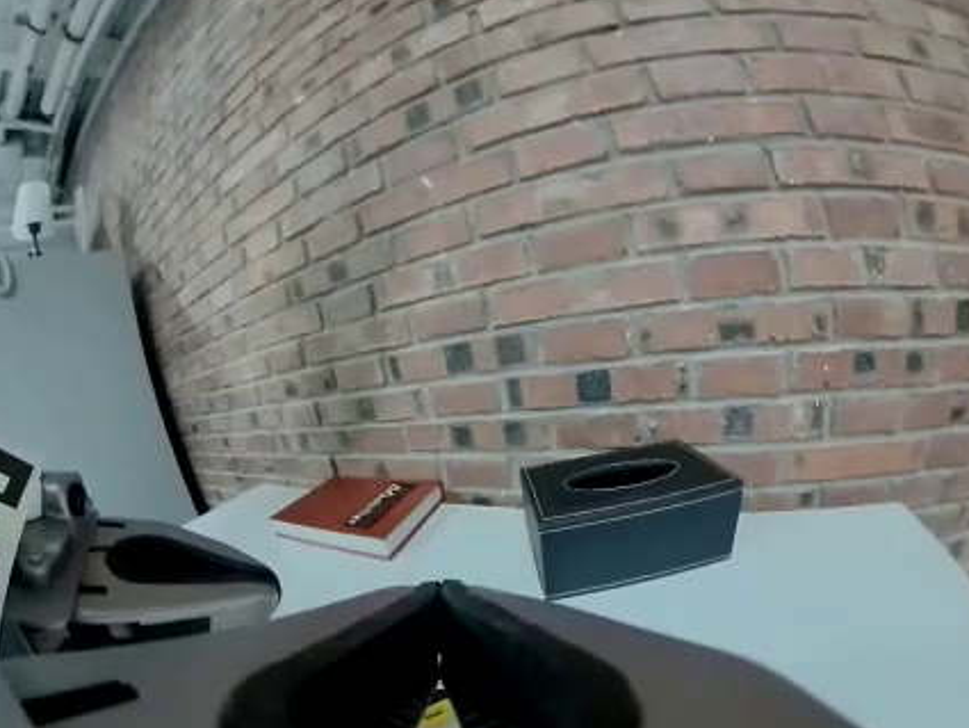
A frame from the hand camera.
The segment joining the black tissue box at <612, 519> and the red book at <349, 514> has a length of 36.1 centimetres.
